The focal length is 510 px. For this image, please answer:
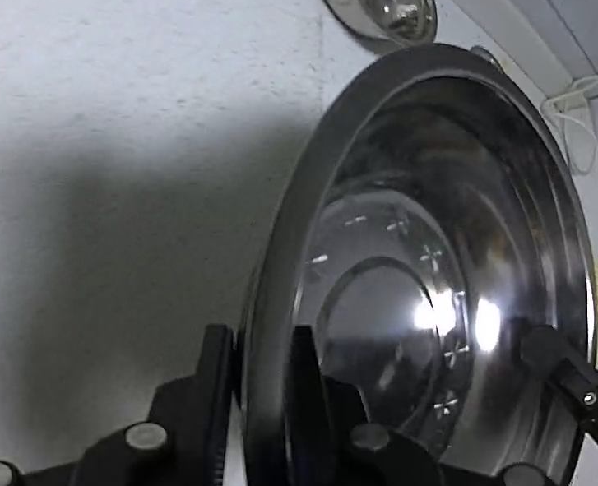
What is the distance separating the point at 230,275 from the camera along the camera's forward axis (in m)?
0.256

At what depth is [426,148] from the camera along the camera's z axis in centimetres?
16.1

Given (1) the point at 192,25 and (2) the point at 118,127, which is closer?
(2) the point at 118,127

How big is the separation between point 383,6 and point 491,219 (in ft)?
0.838

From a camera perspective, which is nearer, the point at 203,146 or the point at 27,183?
the point at 27,183

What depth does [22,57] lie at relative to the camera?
19.0 cm

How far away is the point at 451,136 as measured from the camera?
0.162 m

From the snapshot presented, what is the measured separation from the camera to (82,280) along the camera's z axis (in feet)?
0.664

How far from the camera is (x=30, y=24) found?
19.2cm

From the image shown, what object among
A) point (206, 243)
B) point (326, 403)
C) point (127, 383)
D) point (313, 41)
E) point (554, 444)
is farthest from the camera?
point (313, 41)

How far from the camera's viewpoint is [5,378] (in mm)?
173

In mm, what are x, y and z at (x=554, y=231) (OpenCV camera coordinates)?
(97, -3, 174)

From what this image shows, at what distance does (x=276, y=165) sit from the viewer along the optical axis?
287 millimetres

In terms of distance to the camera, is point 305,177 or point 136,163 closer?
point 305,177

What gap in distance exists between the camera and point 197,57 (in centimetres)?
25.7

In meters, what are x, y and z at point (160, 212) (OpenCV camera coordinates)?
(-0.065, -0.014, 0.233)

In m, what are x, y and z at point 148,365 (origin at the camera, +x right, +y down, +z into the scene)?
(-0.068, 0.057, 0.219)

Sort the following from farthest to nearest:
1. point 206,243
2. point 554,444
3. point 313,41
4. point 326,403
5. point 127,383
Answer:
point 313,41 > point 206,243 > point 127,383 > point 554,444 > point 326,403

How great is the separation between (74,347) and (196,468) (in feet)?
0.484

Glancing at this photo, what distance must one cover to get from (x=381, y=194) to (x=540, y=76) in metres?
0.622

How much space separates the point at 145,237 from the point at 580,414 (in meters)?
0.201

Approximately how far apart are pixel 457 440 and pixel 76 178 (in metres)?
0.194

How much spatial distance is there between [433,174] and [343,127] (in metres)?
0.072
